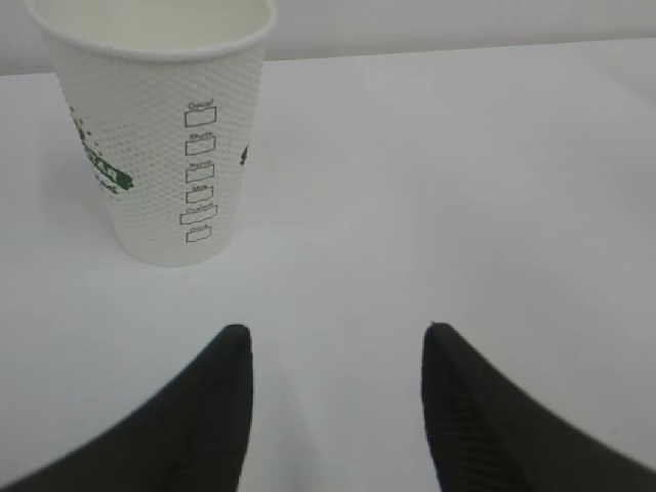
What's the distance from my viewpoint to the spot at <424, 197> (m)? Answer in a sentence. The distance between the lens and the spot at <424, 197> is 0.310 m.
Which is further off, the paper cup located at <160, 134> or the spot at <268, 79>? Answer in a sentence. As for the paper cup located at <160, 134> and the spot at <268, 79>, the farther away is the spot at <268, 79>.
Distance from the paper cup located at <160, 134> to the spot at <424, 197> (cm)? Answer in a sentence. The direct distance between the spot at <424, 197> and the paper cup located at <160, 134> works out to 17.6 cm.
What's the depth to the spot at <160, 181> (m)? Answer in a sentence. The spot at <160, 181> has a depth from the camera of 0.199 m.
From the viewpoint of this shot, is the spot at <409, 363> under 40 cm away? Yes
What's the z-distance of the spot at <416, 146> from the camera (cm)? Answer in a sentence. The z-distance from the camera to the spot at <416, 146> is 35.1 cm.
